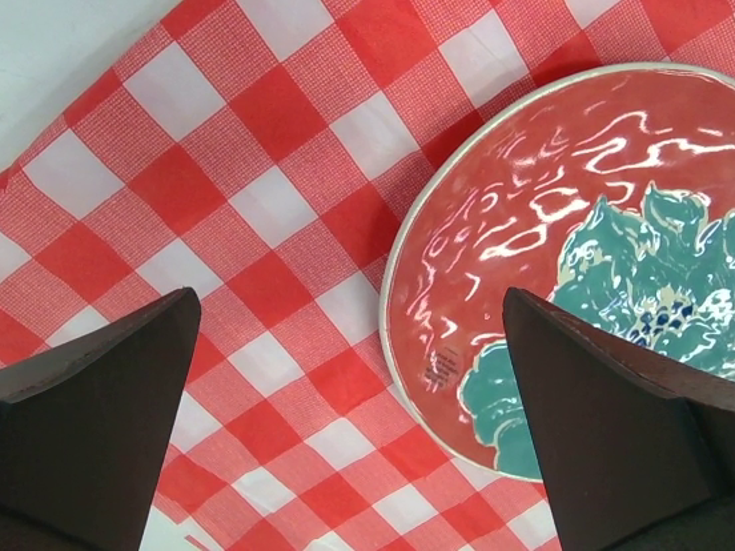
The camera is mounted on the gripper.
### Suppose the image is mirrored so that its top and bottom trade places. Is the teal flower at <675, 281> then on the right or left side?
right

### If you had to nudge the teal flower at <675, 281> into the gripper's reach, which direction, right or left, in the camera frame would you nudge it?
left

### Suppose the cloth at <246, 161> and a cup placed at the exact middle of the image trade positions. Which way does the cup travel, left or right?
left

